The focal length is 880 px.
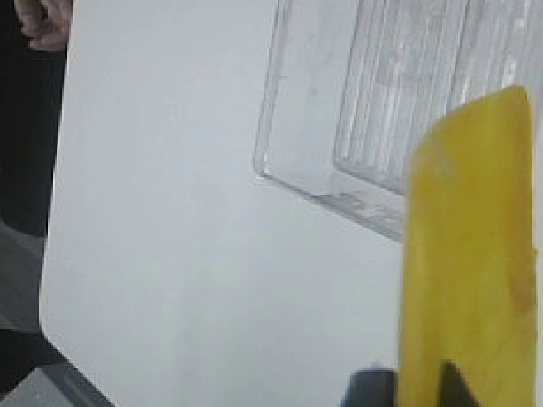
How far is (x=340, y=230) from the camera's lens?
492 mm

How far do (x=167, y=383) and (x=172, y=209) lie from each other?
124 mm

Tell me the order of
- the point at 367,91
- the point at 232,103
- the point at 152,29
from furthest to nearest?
the point at 152,29
the point at 232,103
the point at 367,91

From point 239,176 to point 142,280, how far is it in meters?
0.145

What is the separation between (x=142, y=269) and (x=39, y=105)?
53.1 cm

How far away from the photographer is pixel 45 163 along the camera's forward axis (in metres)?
1.178

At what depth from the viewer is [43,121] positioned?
114.9 cm

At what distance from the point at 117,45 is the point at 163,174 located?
117mm

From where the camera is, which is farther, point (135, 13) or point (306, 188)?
point (135, 13)

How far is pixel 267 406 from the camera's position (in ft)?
1.802

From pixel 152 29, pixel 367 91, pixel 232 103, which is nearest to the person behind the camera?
pixel 367 91

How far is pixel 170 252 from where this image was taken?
2.094 ft

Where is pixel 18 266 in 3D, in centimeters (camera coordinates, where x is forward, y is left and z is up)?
(265.8, 71.1, -17.9)

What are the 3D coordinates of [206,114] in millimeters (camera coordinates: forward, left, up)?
(599, 43, 59)

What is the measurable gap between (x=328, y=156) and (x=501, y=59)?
0.129 m

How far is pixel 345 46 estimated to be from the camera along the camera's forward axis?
0.485 m

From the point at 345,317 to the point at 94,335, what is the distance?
0.306 metres

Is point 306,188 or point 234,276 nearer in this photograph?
point 306,188

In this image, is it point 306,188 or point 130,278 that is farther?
point 130,278

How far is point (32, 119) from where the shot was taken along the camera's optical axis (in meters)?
1.151

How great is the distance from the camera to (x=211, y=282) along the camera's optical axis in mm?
598

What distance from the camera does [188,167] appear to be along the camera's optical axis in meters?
0.617

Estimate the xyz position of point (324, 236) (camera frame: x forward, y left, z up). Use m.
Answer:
(0.504, -0.030, -0.019)
